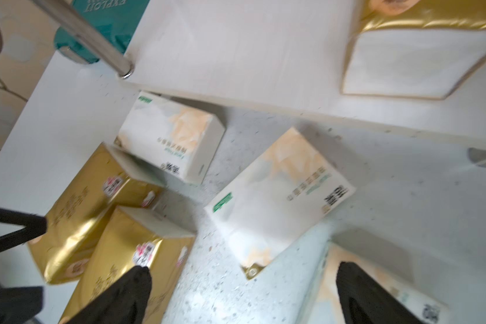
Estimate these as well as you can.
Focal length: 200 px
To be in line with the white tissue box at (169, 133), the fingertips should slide nine centimetres to the left.
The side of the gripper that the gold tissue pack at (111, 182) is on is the left.
